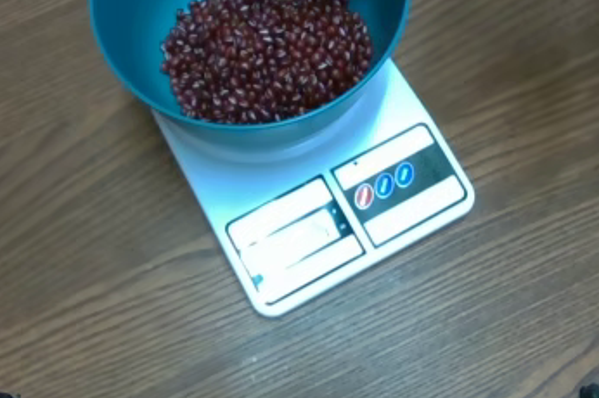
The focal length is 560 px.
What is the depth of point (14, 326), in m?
0.350
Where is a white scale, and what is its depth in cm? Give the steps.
Location: (319, 201)
Edges: (208, 220), (423, 109)
Size in the image = sqrt((423 - 208)**2 + (220 - 109)**2) = 242 px
Actual size ~ 15.2 cm
Distance from the camera = focal length * actual size / size in the image = 560 * 15.2 / 242 = 35.2 cm
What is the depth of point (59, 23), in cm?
41.3
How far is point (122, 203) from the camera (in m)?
0.371
